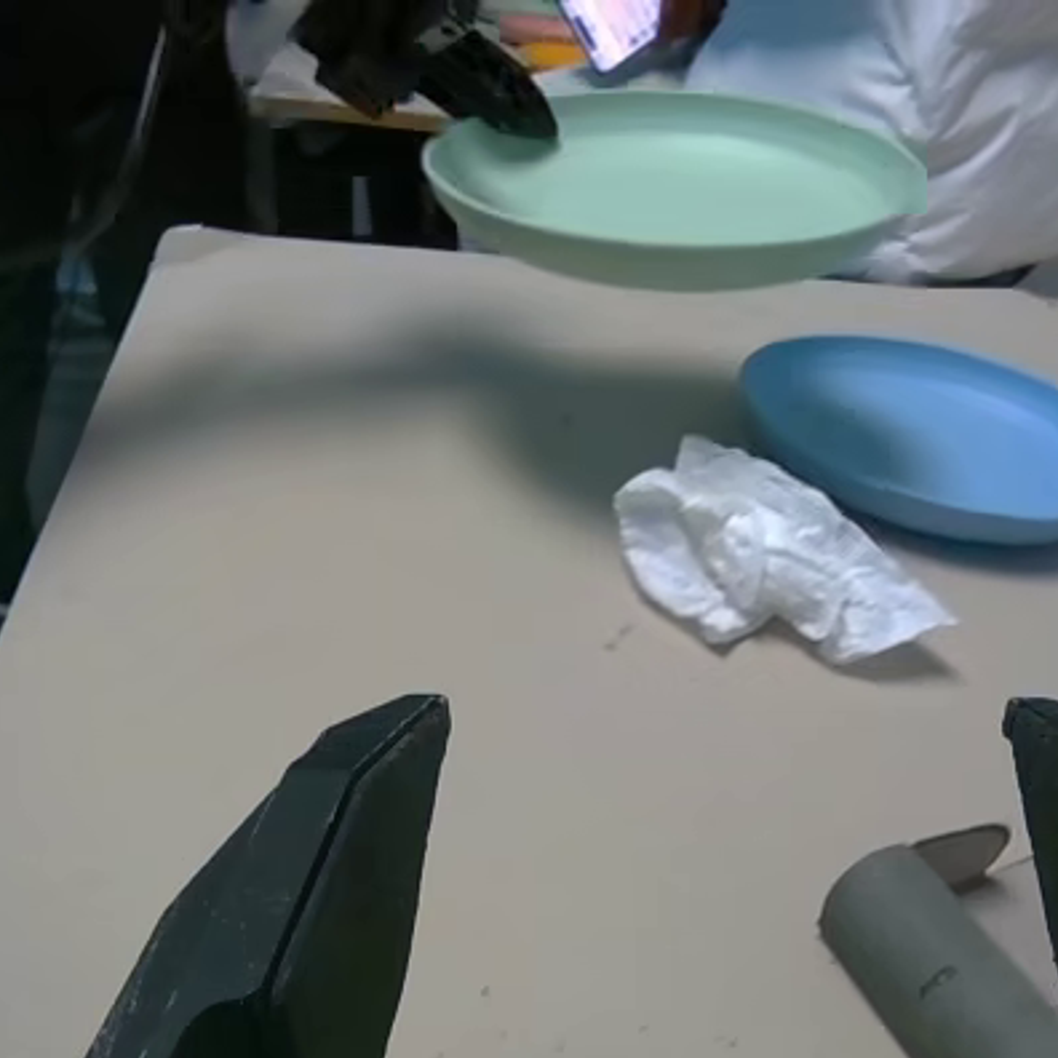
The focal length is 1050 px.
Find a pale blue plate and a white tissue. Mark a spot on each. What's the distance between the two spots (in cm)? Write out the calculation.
Pale blue plate: at (928, 439), depth ≈ 51.0 cm
White tissue: at (730, 546), depth ≈ 35.0 cm
Gap in the image plane ≈ 13.2 cm
Depth gap = 51.0 - 35.0 = 16.0 cm
Straight-line distance = √(gap in the image plane² + depth gap²) = √(13.2² + 16.0²) = 20.7 cm
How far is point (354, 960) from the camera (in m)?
0.093
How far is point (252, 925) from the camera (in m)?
0.081
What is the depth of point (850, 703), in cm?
33.8
